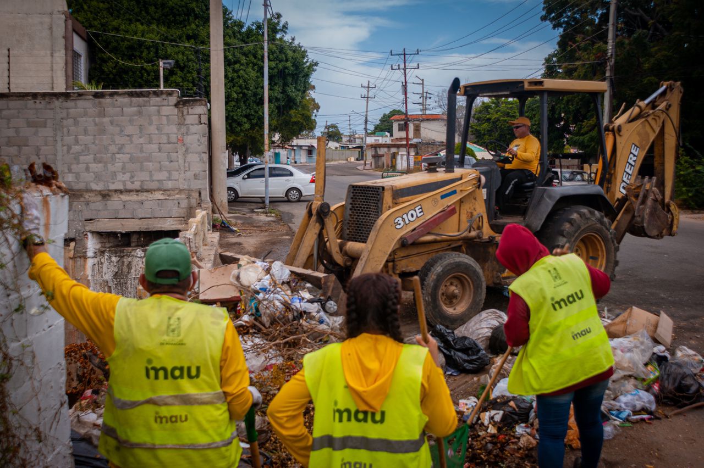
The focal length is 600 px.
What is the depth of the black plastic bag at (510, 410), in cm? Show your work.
Edges: (487, 408), (533, 408)
True size: about 33.3 cm
Apparent size = 533 - 487 = 46 px
Depth = focal length * true size / apparent size = 600 * 33.3 / 46 = 434.3 cm
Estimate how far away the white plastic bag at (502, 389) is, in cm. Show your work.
Edges: (491, 394), (511, 394)
True size: about 15.9 cm
Apparent size = 511 - 491 = 20 px
Depth = focal length * true size / apparent size = 600 * 15.9 / 20 = 477.0 cm
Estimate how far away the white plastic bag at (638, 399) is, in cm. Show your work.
Edges: (614, 399), (655, 402)
True size: about 30.4 cm
Apparent size = sqrt((655 - 614)^2 + (402 - 399)^2) = 41 px
Depth = focal length * true size / apparent size = 600 * 30.4 / 41 = 444.9 cm
